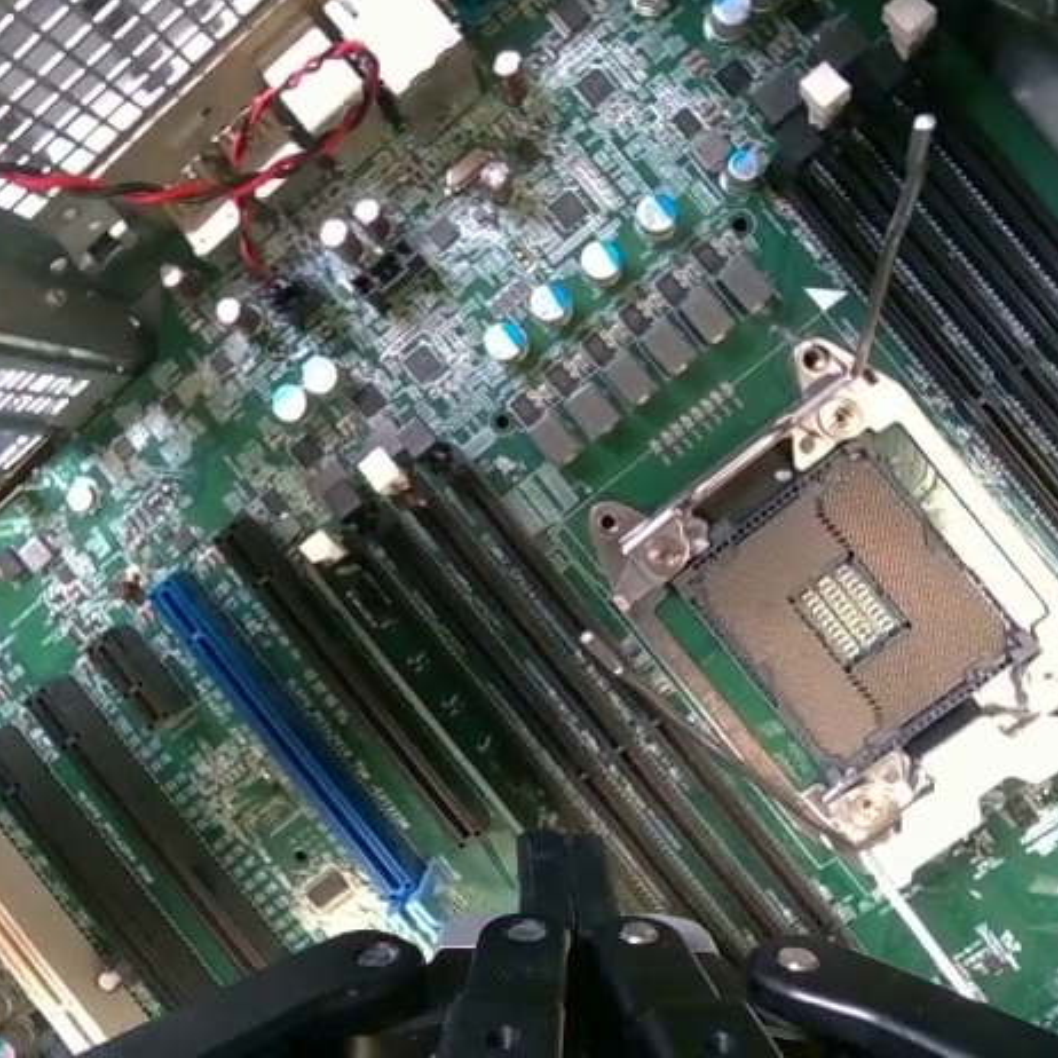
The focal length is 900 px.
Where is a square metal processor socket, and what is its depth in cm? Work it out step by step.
Position in the image: (873, 626)
Edge pixels: (764, 506), (937, 716)
Size in the image = sqrt((937 - 764)^2 + (716 - 506)^2) = 272 px
Physical size: about 5.9 cm
Depth = focal length * physical size / size in the image = 900 * 5.9 / 272 = 19.5 cm
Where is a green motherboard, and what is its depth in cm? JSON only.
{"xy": [514, 349], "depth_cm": 19.3}
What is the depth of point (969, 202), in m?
0.185
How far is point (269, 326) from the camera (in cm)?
20.8
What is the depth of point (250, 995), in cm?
8.5
